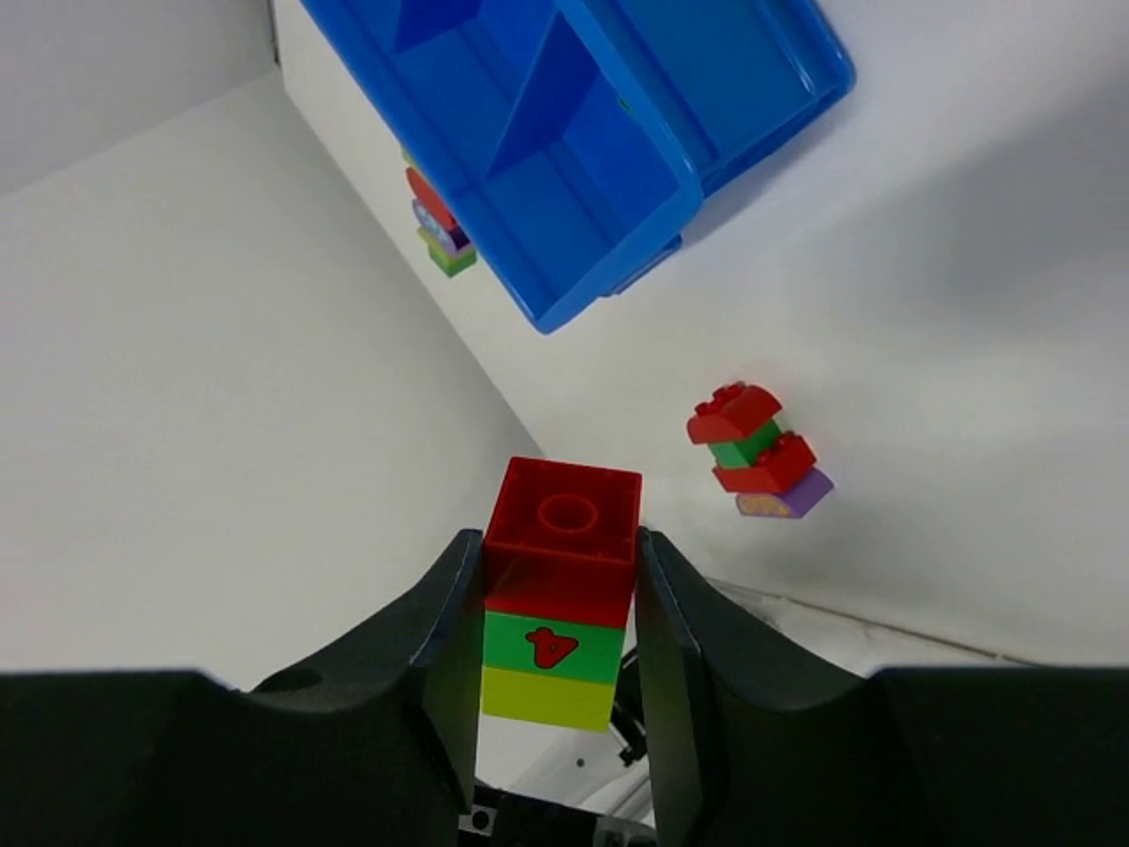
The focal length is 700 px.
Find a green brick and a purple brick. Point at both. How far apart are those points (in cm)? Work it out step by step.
Green brick: at (738, 454), depth ≈ 41.2 cm
Purple brick: at (798, 502), depth ≈ 40.3 cm
Offset across the image ≈ 4.3 cm
Depth offset = 41.2 − 40.3 = 0.9 cm
Distance = √(offset across the image² + depth offset²) = √(4.3² + 0.9²) = 4.4 cm
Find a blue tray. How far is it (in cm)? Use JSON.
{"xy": [574, 127], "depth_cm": 38.8}
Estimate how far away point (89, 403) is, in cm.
81.2
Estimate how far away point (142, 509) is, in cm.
82.5
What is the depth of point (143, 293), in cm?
83.6
